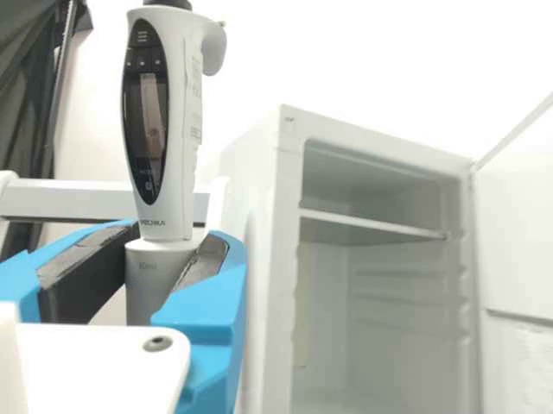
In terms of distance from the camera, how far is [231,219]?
1.596 ft

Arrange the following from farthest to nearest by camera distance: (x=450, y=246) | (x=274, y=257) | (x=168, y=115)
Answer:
(x=450, y=246), (x=274, y=257), (x=168, y=115)

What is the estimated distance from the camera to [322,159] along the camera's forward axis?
50.2 centimetres

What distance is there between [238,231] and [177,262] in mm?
367

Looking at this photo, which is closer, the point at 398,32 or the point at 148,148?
the point at 148,148

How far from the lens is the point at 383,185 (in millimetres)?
598

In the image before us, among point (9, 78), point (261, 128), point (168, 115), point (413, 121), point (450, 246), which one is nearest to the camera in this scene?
point (168, 115)

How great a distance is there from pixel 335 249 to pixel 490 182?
31.7cm

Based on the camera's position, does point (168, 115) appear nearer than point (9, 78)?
Yes

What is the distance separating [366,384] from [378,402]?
38 mm

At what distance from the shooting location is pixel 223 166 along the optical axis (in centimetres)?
60.5

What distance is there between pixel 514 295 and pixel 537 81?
0.258m

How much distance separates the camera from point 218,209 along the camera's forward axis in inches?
17.12

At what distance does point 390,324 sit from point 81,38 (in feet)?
5.021

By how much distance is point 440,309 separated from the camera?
0.551 m

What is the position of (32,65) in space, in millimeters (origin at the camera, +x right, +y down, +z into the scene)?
(-865, -494, 1330)

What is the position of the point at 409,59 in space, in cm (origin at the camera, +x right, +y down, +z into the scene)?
(22.5, -25.9, 66.4)

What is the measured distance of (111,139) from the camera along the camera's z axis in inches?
53.49

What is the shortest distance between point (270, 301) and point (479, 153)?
14.46 inches

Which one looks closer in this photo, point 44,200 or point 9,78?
point 44,200

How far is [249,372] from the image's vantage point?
0.404m

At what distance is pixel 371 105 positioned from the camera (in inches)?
28.56

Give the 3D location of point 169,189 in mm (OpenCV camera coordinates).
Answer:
(-36, -6, 122)
